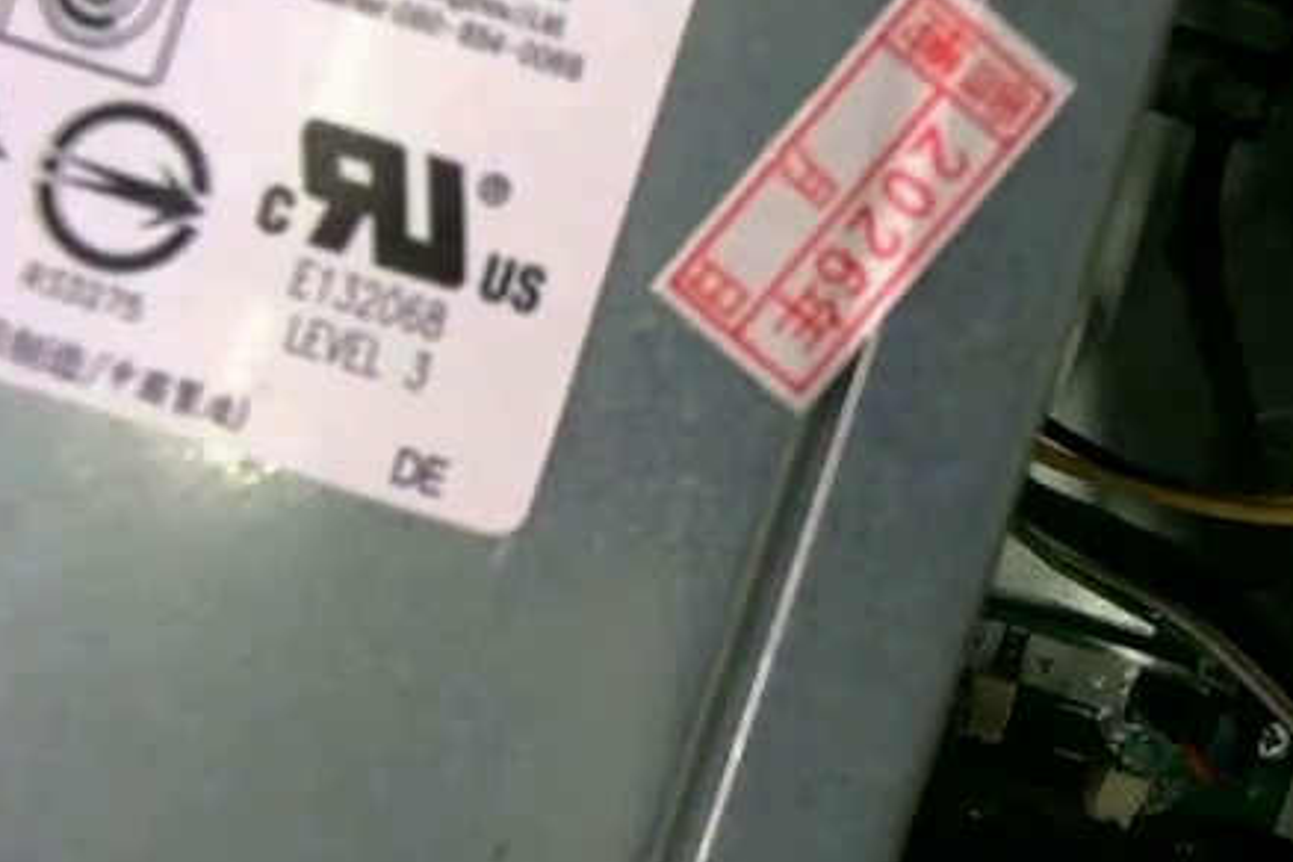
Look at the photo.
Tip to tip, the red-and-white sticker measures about 1.5 cm.
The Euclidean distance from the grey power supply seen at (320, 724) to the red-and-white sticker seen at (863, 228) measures 2.6 cm.
